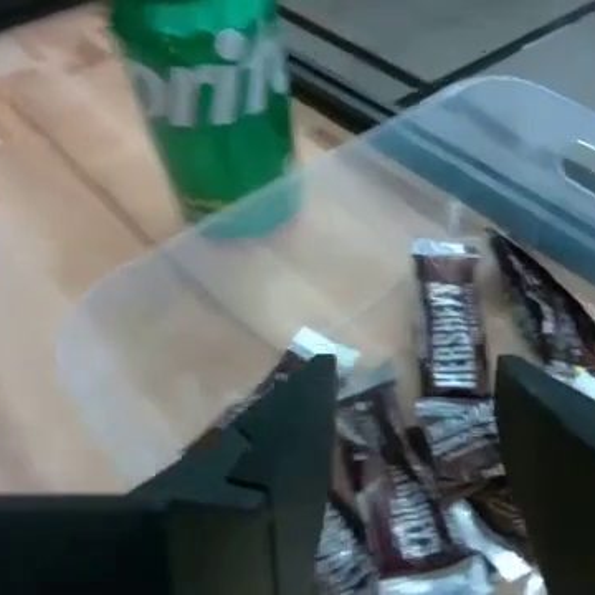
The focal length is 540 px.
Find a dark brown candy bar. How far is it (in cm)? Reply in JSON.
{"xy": [557, 328], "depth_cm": 21.7}
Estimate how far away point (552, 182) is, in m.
0.235
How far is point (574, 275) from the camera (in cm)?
24.6
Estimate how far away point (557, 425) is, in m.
0.078
